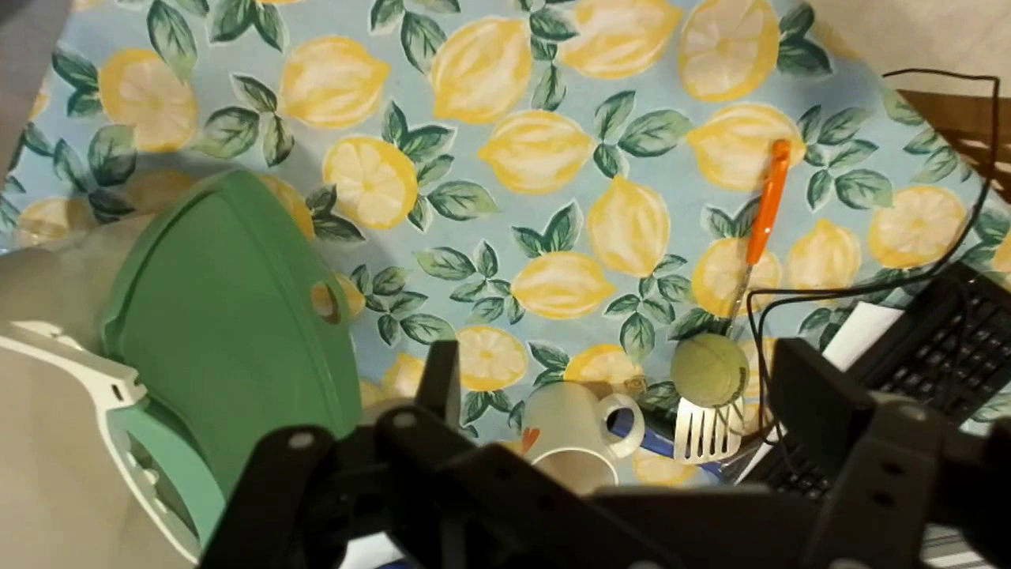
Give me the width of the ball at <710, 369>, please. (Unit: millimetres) roughly 63 millimetres
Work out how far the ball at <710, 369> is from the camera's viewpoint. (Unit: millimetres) roughly 486 millimetres
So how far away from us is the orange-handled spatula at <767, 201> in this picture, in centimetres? roughly 46.9 centimetres
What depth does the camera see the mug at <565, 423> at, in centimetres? roughly 50.5 centimetres
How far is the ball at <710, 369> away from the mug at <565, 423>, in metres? roughly 0.131 metres
